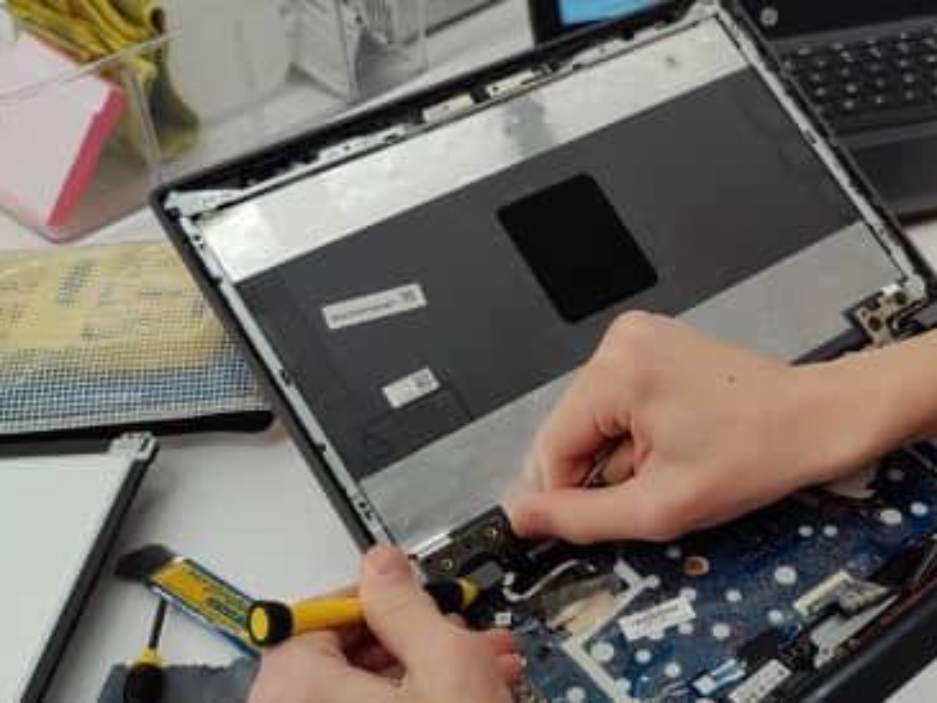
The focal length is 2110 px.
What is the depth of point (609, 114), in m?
1.442
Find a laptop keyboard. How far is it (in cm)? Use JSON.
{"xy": [915, 75], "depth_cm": 172.8}
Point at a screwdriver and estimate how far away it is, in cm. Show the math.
Location: (352, 611)
Opposite edges: (247, 627), (501, 578)
Apparent size = sqrt((501 - 247)^2 + (627 - 578)^2) = 259 px
Actual size ≈ 14.5 cm
Depth = focal length * actual size / apparent size = 2110 * 14.5 / 259 = 118.1 cm
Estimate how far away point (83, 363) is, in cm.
141.3
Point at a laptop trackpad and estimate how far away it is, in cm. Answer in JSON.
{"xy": [920, 168], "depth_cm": 164.6}
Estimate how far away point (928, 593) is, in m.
1.224
